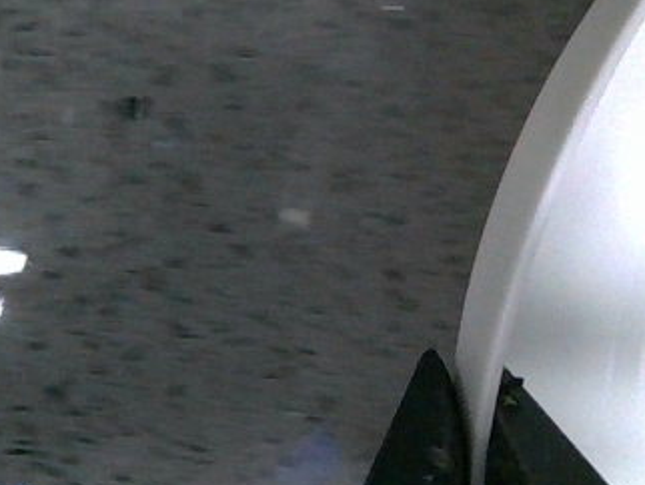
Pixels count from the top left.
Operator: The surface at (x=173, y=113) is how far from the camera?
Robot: 127 mm or so.
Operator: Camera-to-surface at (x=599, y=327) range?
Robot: It's about 119 mm away.
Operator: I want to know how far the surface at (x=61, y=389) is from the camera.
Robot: Its depth is about 127 mm.
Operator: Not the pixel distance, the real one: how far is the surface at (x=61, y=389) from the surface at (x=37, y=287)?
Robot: Somewhere around 17 mm.
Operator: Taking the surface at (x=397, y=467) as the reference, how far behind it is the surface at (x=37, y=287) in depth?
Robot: My estimate is 47 mm.
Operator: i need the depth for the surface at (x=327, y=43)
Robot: Roughly 132 mm.
